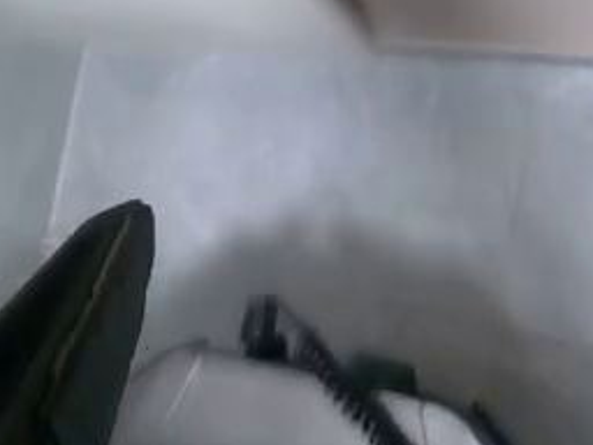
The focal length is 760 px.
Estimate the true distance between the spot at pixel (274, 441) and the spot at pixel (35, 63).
That's roughly 574 millimeters.
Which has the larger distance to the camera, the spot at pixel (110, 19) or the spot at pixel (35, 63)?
Probably the spot at pixel (35, 63).
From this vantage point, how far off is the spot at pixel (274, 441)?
About 549 millimeters.
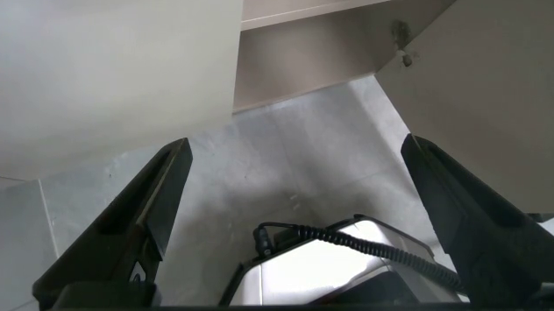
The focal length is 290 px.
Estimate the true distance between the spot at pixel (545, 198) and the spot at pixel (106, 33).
That's roughly 666 millimeters.
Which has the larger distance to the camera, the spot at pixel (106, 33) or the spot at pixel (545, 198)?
Probably the spot at pixel (545, 198).
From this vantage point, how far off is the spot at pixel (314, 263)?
About 460 millimeters.
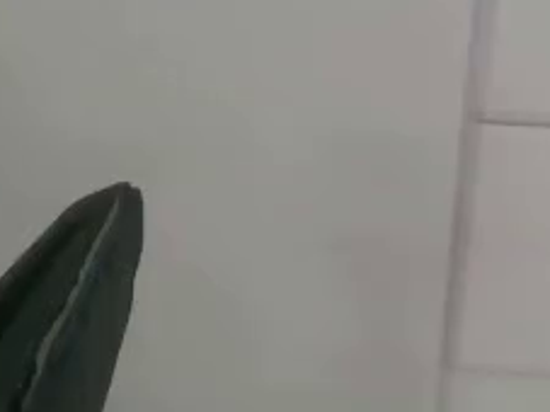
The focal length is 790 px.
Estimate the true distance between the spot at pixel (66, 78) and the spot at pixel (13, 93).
That's roughly 46 millimeters.
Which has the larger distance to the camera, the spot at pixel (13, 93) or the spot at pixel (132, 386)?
Probably the spot at pixel (132, 386).
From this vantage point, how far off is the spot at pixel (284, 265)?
About 706 millimeters.
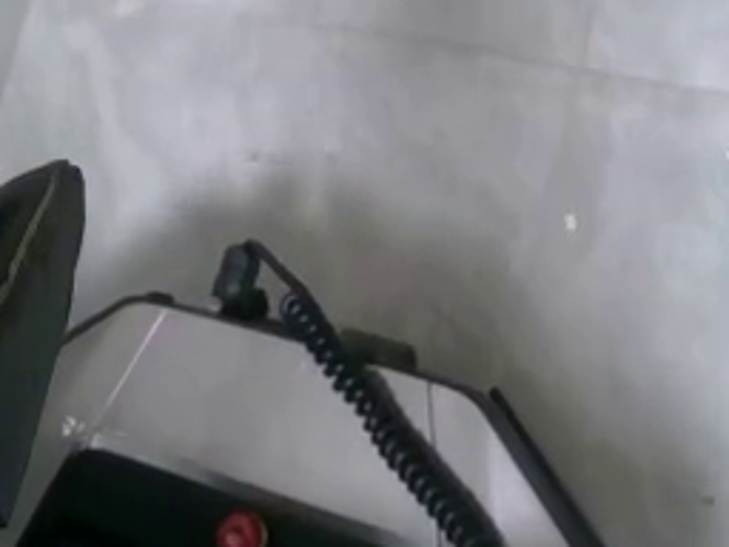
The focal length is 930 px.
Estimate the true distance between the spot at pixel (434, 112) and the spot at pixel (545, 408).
That's roughly 264 millimeters.
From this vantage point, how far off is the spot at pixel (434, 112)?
About 799 millimeters.
